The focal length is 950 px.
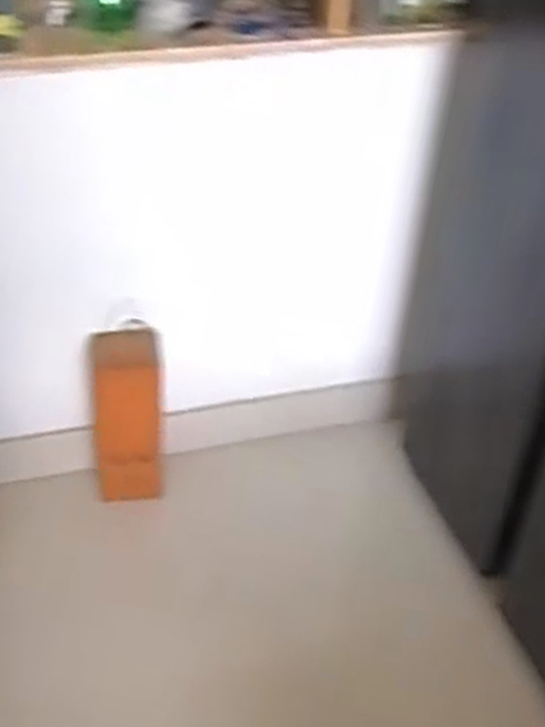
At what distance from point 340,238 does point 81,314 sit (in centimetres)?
56.6

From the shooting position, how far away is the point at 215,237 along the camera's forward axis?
198.1 centimetres

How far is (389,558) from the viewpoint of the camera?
2.001m

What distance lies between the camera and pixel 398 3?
1.656 meters

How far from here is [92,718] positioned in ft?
6.527

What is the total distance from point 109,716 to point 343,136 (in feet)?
4.210

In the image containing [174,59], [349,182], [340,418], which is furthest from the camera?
[340,418]

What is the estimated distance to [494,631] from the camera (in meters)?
1.828

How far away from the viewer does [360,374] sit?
6.825 feet

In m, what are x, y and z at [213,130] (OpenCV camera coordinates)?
(-0.114, -0.447, 1.840)

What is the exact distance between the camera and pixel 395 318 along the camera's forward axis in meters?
2.037

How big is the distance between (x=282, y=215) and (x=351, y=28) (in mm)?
420

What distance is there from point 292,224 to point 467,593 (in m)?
0.817

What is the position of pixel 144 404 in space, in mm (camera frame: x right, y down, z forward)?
(-260, 83, 1933)

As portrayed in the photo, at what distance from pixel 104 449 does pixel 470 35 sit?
107.9 cm

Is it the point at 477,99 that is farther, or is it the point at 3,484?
the point at 3,484

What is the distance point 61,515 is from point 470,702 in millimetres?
914

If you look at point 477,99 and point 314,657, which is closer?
point 477,99

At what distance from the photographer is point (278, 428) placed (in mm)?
2126

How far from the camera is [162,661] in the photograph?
2040 mm

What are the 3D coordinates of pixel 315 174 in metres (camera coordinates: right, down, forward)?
(0.085, -0.373, 1.890)

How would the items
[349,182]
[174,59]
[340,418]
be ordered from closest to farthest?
[174,59], [349,182], [340,418]
